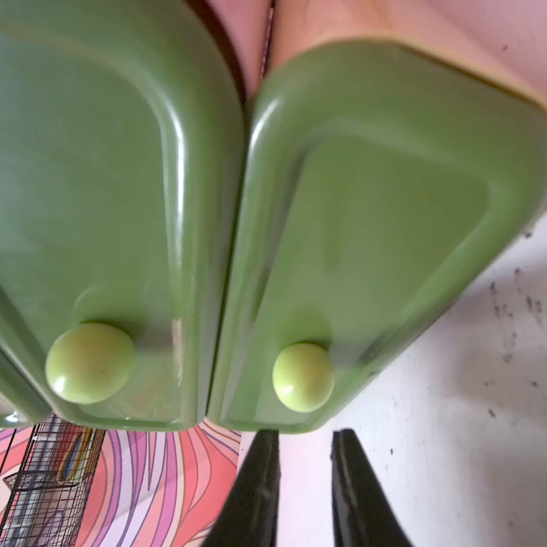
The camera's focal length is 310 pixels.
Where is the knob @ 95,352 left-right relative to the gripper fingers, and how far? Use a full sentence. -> The TCP must translate sideways to align with the knob @ 95,352, by 56 mm to the left.
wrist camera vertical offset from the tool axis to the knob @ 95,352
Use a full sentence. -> The gripper-frame vertical offset from the gripper line to the knob @ 95,352 comes out to 36 mm up.
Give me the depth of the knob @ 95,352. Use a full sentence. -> From the viewpoint of this photo, the knob @ 95,352 is 78 mm away.
